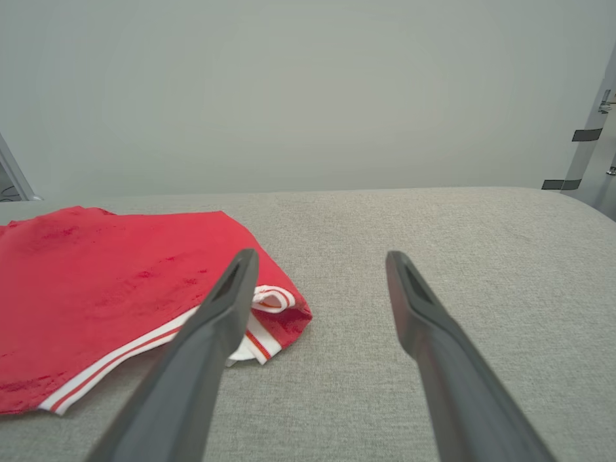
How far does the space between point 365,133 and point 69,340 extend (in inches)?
20.48

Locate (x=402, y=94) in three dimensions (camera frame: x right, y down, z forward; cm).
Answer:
(16.0, -23.0, 53.8)

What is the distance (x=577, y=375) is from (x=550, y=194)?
32.0cm

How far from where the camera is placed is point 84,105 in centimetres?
62.7

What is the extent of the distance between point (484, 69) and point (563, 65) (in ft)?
0.390

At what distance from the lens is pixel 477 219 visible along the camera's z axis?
1.166 ft

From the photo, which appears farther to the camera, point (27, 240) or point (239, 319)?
point (27, 240)

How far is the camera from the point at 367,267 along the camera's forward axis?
0.287 m

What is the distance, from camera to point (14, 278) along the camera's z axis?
9.67 inches

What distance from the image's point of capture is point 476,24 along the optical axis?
0.468 meters

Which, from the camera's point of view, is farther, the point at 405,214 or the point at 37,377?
the point at 405,214

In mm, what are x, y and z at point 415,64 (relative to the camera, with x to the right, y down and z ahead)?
(174, -268, 511)

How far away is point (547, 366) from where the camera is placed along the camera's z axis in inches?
7.94

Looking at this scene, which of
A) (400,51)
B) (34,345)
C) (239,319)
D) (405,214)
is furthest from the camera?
(400,51)

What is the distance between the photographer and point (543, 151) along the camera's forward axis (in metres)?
0.558

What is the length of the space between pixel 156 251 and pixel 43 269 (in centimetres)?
8.9

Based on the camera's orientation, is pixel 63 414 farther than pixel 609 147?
No

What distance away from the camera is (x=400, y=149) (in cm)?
59.1

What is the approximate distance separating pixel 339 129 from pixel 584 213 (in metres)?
0.384

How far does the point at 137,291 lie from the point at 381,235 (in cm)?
22.6

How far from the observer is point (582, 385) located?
0.626 feet

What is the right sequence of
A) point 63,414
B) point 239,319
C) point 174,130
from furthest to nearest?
point 174,130 → point 63,414 → point 239,319

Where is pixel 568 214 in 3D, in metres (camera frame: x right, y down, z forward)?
(0.308, -0.019, 0.369)
